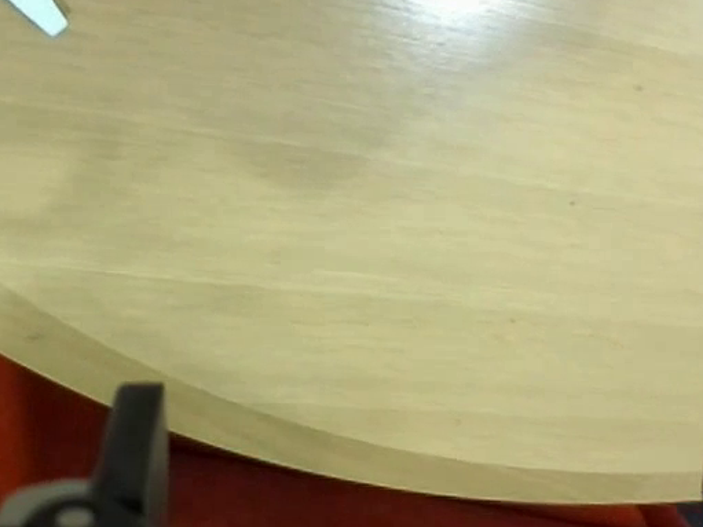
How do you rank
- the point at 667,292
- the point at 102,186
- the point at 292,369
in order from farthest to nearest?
the point at 667,292 → the point at 292,369 → the point at 102,186

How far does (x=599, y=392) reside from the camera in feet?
1.97

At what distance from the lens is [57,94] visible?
0.37m

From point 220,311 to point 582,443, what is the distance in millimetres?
273

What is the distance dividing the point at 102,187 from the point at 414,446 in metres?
0.26

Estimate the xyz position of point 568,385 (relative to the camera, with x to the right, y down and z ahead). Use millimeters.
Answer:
(122, 70, 588)

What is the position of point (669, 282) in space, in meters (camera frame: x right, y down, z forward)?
(0.168, 0.011, 0.560)

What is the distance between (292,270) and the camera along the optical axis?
464 millimetres

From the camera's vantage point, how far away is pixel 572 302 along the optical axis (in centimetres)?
54.4

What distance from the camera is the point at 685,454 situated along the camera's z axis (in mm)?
676

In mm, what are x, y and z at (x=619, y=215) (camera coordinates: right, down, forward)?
(130, -23, 515)

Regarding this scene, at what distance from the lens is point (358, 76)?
41.3 cm

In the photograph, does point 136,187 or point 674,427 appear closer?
point 136,187

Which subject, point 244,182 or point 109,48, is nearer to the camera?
point 109,48

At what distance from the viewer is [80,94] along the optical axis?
375 millimetres

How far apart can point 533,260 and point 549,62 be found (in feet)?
0.36

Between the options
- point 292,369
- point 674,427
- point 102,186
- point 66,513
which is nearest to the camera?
point 66,513

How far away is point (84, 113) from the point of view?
1.248ft

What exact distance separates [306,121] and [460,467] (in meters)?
0.27

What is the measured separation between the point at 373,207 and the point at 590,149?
10.6cm

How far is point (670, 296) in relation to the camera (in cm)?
56.8

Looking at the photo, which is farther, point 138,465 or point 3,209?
point 3,209

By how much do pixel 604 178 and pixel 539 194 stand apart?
3.2 cm
